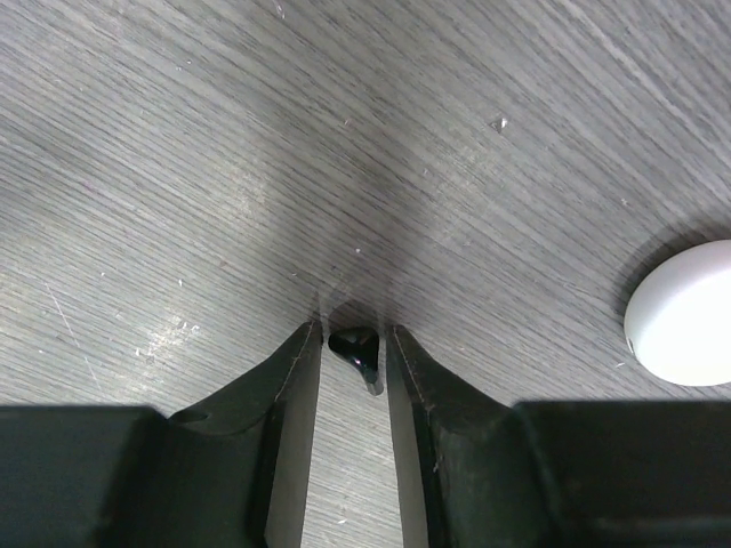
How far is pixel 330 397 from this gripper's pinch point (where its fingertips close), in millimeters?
33

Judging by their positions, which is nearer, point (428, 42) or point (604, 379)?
point (428, 42)

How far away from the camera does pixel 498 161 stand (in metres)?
0.12

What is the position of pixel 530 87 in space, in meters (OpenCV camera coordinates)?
(0.043, -0.048, 0.111)

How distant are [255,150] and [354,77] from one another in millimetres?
32

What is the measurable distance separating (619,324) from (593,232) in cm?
4.0

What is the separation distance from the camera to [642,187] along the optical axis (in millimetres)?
126

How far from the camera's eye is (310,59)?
0.11 metres

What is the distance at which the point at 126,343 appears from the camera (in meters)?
0.15

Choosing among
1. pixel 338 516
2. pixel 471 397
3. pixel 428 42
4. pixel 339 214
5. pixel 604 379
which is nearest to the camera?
pixel 471 397

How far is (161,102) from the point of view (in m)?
0.11

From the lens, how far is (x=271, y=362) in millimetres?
106

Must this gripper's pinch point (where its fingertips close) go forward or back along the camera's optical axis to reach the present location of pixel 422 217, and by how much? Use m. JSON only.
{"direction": "back", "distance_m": 0.020}

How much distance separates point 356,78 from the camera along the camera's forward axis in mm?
109

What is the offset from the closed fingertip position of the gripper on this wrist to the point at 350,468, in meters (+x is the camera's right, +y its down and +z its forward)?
(-0.002, 0.063, 0.041)

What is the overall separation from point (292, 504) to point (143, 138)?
96mm

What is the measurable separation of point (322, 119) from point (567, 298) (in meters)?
0.10

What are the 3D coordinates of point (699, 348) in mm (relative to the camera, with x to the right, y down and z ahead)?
(104, 21, 136)

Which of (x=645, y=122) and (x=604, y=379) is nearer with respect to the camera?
(x=645, y=122)

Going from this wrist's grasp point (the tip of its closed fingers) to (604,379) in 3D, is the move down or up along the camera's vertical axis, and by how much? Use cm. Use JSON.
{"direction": "down", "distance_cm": 2.0}

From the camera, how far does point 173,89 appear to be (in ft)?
0.36

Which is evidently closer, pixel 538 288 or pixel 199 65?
pixel 199 65

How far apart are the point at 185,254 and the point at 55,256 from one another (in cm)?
3.9

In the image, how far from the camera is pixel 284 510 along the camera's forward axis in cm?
8.1

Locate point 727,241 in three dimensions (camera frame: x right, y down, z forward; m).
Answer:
(0.106, -0.011, 0.127)

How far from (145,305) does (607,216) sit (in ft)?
0.47

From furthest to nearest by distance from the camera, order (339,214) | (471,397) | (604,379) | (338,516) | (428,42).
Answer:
(338,516)
(604,379)
(339,214)
(428,42)
(471,397)
